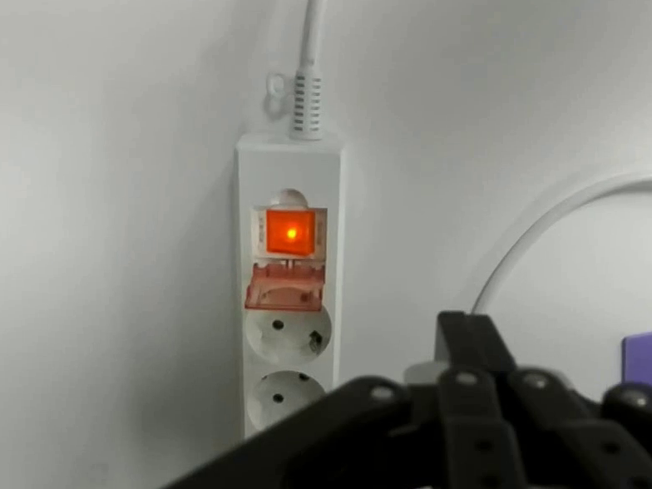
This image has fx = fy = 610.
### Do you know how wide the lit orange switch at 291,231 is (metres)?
0.023 m

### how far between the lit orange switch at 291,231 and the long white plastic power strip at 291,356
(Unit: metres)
0.065 m

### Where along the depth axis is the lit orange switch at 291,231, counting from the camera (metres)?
0.277 m

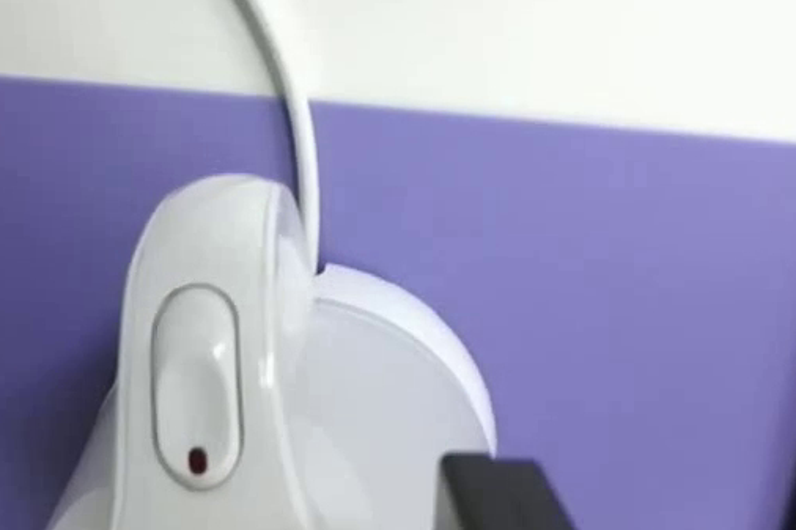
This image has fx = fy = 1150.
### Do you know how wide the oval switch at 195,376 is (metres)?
0.017 m

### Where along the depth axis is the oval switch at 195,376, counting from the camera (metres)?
0.217 m

